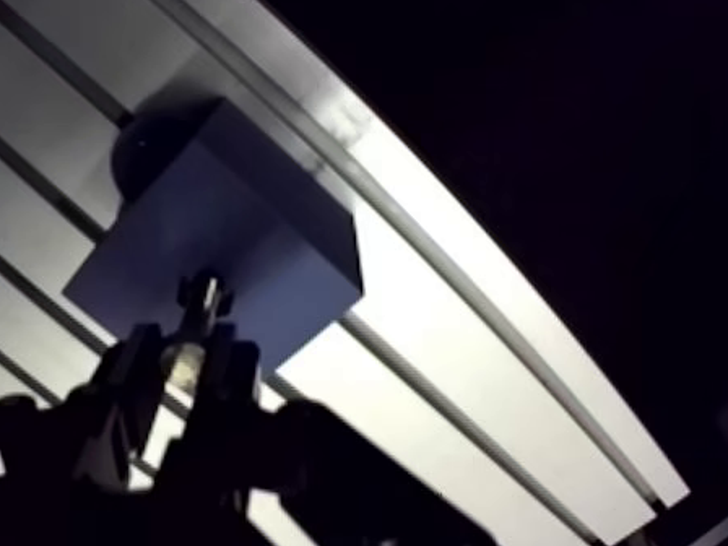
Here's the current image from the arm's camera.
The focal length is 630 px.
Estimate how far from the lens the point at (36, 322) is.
roughly 0.28 meters
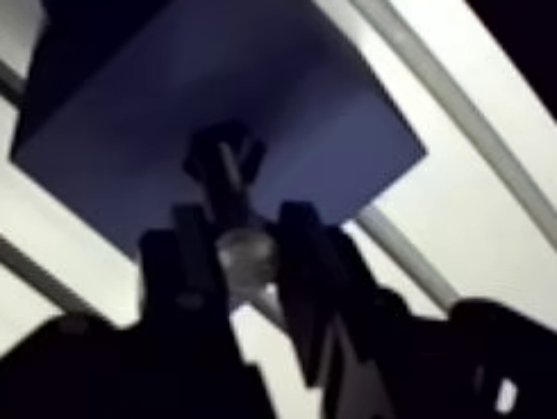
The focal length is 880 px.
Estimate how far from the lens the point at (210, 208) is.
roughly 0.19 meters
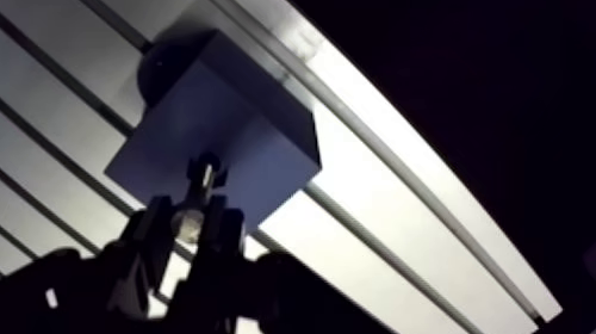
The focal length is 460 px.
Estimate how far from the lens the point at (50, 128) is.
roughly 0.27 meters
